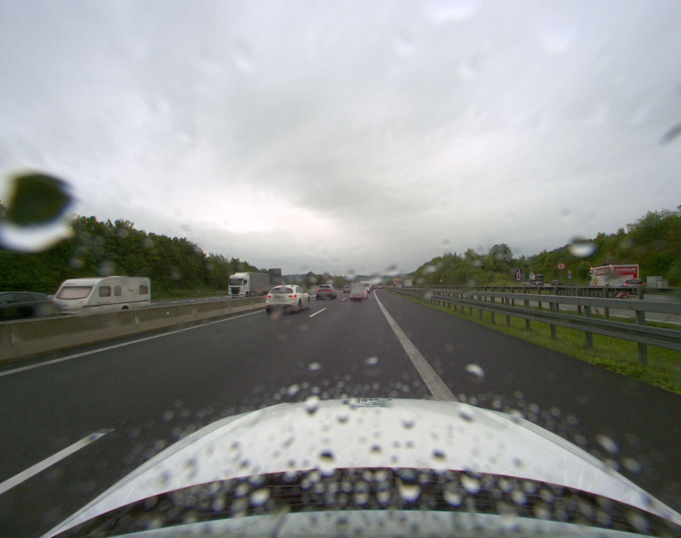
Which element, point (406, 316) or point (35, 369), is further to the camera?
point (406, 316)

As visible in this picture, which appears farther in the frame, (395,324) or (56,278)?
(56,278)

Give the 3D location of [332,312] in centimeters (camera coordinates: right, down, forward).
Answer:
(-38, 252, 1765)

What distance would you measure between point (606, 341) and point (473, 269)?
60312 millimetres

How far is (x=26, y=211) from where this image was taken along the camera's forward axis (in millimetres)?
38604

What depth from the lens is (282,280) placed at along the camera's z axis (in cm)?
3115

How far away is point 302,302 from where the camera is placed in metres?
18.8

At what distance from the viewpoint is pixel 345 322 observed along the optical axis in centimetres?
1243

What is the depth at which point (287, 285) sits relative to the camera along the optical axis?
17730 mm

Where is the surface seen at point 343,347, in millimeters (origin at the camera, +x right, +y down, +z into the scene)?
(107, 1918, 7364)

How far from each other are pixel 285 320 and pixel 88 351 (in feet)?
23.1

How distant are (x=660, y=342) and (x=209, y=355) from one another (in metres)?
8.57

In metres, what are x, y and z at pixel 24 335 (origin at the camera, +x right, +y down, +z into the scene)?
(-7.17, 1.51, 7.44)

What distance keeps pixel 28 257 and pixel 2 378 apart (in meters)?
40.4

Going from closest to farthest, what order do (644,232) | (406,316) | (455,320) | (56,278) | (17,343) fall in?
(17,343)
(455,320)
(406,316)
(56,278)
(644,232)

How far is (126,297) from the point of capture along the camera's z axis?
68.9 feet

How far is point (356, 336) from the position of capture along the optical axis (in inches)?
354

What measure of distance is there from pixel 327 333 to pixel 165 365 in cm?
460

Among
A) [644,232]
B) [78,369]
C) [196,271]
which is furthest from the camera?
[196,271]

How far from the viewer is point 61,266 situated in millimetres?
38331

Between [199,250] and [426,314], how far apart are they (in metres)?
72.6

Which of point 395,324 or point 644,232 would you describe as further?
point 644,232

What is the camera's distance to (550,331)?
9.49 metres
